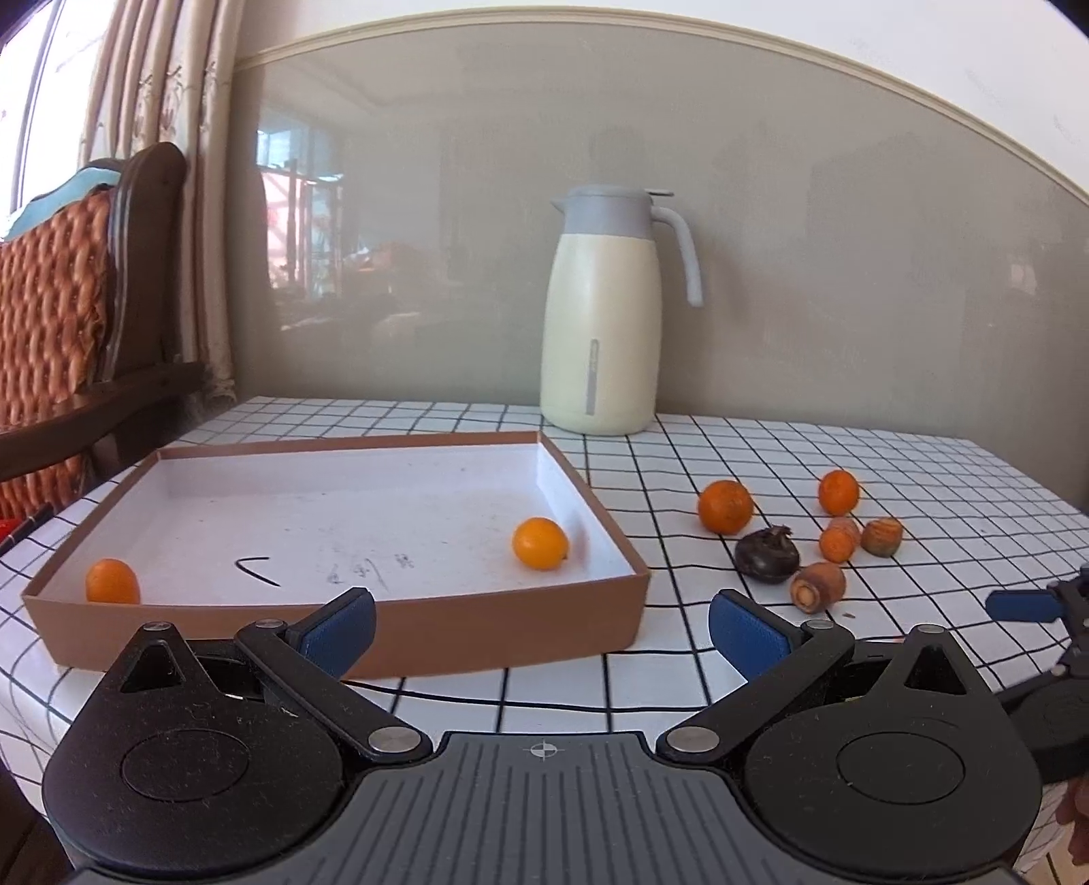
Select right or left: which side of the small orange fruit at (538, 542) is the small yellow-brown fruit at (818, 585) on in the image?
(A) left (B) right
B

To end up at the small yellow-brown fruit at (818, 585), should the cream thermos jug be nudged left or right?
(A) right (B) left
A

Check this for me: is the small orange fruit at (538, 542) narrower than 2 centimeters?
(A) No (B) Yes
A

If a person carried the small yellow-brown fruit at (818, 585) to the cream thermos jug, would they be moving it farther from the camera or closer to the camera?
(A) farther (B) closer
A

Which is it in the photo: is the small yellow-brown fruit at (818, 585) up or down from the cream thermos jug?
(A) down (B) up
A

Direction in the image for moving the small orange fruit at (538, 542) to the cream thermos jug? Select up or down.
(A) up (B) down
A

